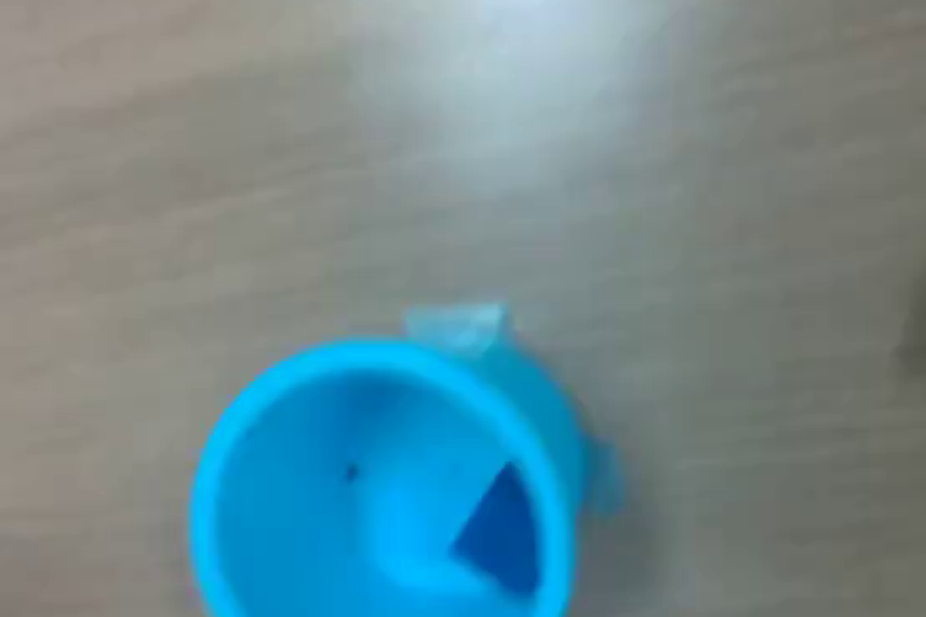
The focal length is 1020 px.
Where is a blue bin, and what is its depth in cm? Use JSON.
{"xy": [388, 489], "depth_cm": 32.6}
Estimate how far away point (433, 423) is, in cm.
31.8
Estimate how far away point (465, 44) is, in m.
0.298
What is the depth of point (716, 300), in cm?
29.8
